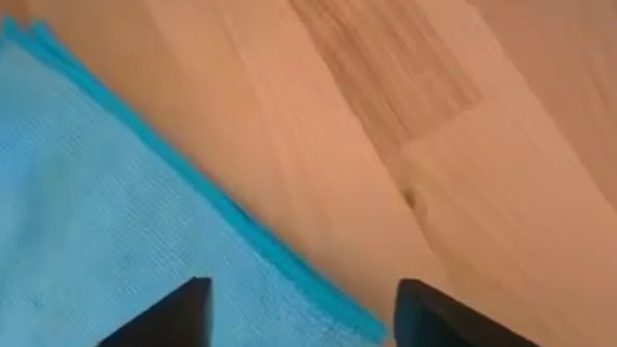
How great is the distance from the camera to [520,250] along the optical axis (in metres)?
0.162

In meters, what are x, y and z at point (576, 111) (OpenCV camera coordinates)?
(0.073, -0.017, 0.163)

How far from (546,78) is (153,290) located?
0.142 metres

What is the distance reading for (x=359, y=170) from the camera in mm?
179

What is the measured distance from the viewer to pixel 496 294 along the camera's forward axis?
0.529 ft

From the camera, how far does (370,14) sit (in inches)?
7.33

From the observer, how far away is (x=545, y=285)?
15.8 cm

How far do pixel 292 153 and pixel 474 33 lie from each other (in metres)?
0.066

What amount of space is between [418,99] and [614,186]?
2.29 inches

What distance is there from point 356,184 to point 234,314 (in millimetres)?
58

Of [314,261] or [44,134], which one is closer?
[314,261]

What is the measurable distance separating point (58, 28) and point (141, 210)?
0.288ft

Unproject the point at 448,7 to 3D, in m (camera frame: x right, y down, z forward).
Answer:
(0.042, -0.050, 0.179)

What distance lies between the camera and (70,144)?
8.38 inches

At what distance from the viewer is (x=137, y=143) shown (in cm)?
20.3

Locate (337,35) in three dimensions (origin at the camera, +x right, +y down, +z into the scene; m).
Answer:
(0.009, -0.045, 0.188)

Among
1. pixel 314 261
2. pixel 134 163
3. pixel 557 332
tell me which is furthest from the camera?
pixel 134 163

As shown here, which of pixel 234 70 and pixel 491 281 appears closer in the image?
pixel 491 281

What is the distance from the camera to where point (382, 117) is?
0.588ft

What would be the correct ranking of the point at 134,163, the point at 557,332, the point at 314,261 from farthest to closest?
the point at 134,163
the point at 314,261
the point at 557,332

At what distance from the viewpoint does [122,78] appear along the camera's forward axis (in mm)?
211

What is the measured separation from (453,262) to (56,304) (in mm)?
145

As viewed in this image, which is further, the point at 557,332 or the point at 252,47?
the point at 252,47
